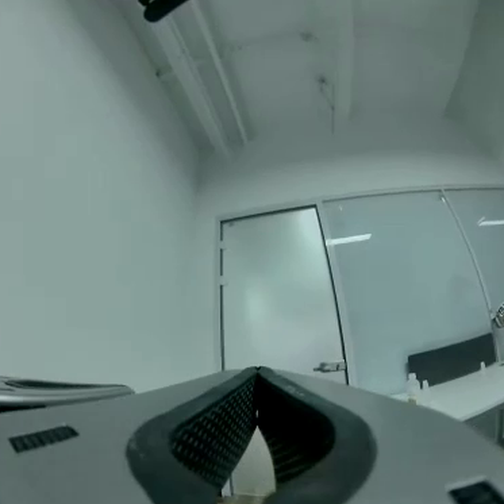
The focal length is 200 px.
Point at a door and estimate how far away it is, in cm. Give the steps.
Location: (273, 304)
Endpoints: (221, 300), (334, 293)
Span in the image = sqrt((334 - 221)^2 + (300 - 293)^2) = 113 px
Actual span: about 85.7 cm
Distance from the camera = focal length * actual span / span in the image = 200 * 85.7 / 113 = 151.7 cm
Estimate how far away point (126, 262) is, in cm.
101.2
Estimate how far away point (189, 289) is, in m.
1.610
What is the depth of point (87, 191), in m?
0.782
